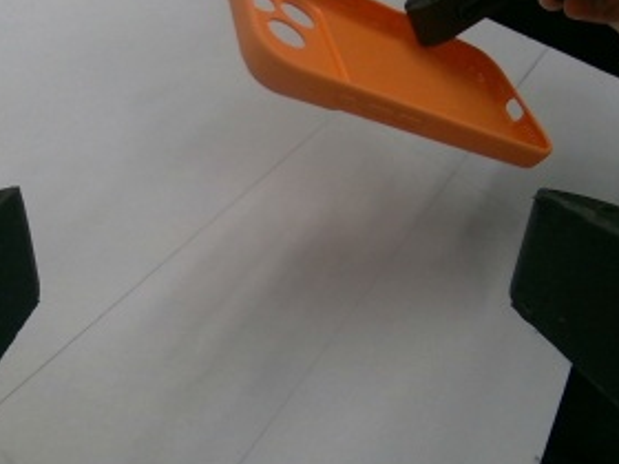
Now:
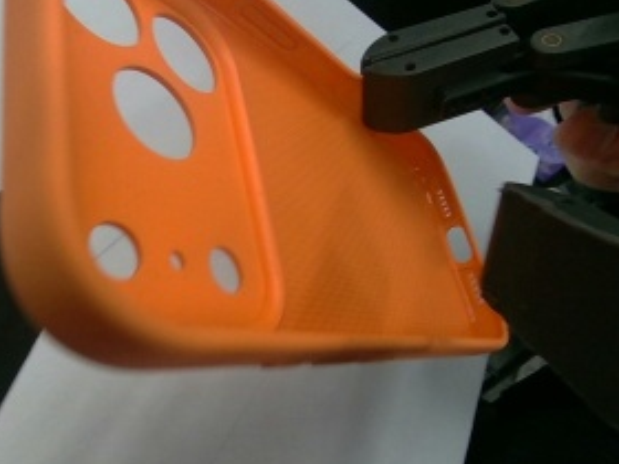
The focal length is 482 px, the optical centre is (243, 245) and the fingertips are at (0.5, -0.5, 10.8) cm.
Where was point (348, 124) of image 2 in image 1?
[404, 42]
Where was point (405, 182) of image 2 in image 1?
[457, 71]
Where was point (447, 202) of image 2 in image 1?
[501, 85]
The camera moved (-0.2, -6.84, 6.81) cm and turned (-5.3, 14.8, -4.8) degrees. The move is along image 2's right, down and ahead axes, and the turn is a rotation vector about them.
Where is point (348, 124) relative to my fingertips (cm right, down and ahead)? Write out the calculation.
Same point in image 1: (404, 42)
Lens distortion: small
With the camera's turn undone = (404, 42) rotated by (5.3, -14.8, 4.8) degrees = (296, 9)
Parallax in y = 9 − 124 = -115 px
Pixels from centre = 9 − 245 = -236 px
Depth = (focal length × move down − pixels from centre × move ahead) / parallax = (482 × (-6.84) − (-236) × 6.81) / (-115) = (-3296.88 − (-1607.16)) / (-115) = -1689.72 / (-115) = 14.7 cm
Right of the camera = (x − centre x) × depth / focal length = (348 − 243) × 14.7 / 482 = 3.2 cm
Down from the camera = (y − centre y) × depth / focal length = (124 − 245) × 14.7 / 482 = -3.7 cm
From the fingertips = (right, down, depth) − fingertips = (3.2, -3.7, 14.7) − (0.5, -0.5, 10.8) = (2.7, -3.2, 3.9) cm
Between the fingers? no
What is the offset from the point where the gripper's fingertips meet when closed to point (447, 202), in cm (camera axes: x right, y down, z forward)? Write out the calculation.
Same point in image 1: (501, 85)
Lens distortion: small
With the camera's turn undone = (501, 85) rotated by (5.3, -14.8, 4.8) degrees = (376, 68)
Parallax in y = 68 − 202 = -134 px
Pixels from centre = 68 − 245 = -177 px
Depth = (focal length × move down − pixels from centre × move ahead) / parallax = (482 × (-6.84) − (-177) × 6.81) / (-134) = (-3296.88 − (-1205.37)) / (-134) = -2091.51 / (-134) = 15.6 cm
Right of the camera = (x − centre x) × depth / focal length = (447 − 243) × 15.6 / 482 = 6.6 cm
Down from the camera = (y − centre y) × depth / focal length = (202 − 245) × 15.6 / 482 = -1.4 cm
From the fingertips = (right, down, depth) − fingertips = (6.6, -1.4, 15.6) − (0.5, -0.5, 10.8) = (6.1, -0.9, 4.8) cm
Between the fingers? no
